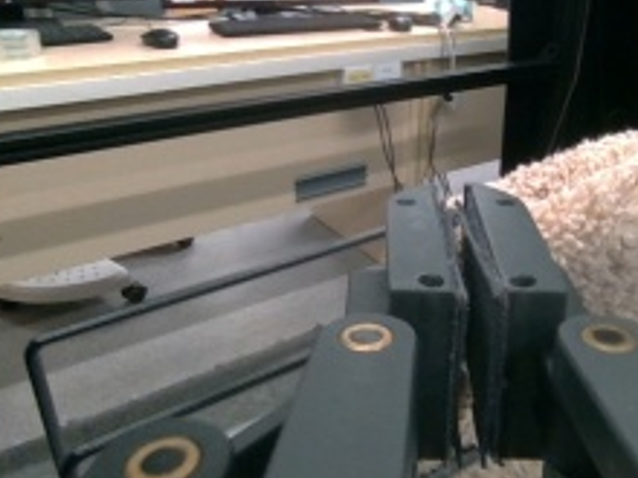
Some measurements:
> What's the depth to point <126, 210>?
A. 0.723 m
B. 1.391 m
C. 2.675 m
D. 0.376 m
B. 1.391 m
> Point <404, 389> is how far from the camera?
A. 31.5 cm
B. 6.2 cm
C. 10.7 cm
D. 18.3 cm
B. 6.2 cm
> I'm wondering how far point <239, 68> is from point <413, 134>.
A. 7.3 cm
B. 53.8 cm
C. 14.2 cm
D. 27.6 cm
B. 53.8 cm
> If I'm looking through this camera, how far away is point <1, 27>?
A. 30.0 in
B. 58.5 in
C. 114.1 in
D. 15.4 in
B. 58.5 in
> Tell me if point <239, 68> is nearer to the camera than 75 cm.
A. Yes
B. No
B. No
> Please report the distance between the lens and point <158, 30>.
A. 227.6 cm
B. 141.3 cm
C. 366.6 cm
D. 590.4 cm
B. 141.3 cm
